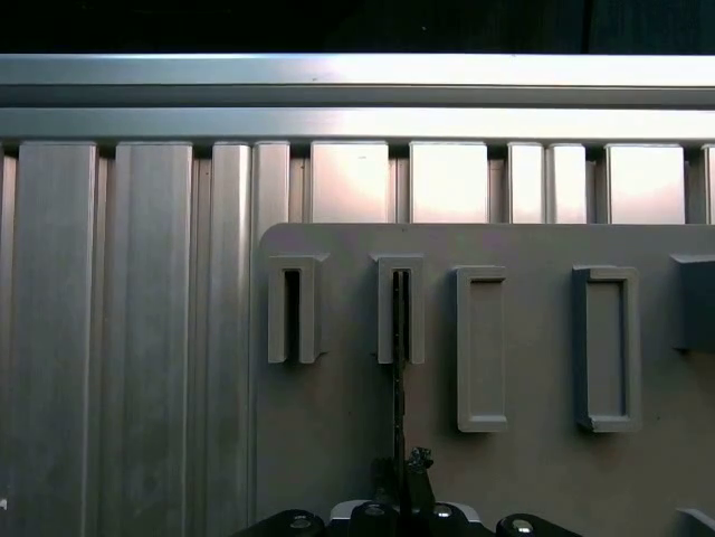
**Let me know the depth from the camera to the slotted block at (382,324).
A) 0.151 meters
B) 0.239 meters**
A) 0.151 meters

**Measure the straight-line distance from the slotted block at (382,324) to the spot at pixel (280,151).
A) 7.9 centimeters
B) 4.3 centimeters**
A) 7.9 centimeters

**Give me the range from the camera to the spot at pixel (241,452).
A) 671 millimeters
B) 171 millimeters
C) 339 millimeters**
B) 171 millimeters

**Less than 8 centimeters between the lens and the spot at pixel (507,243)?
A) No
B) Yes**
A) No

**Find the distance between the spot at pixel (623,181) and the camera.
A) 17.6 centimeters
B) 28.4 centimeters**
A) 17.6 centimeters

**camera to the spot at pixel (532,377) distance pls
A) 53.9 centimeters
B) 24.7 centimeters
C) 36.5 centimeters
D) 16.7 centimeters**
D) 16.7 centimeters

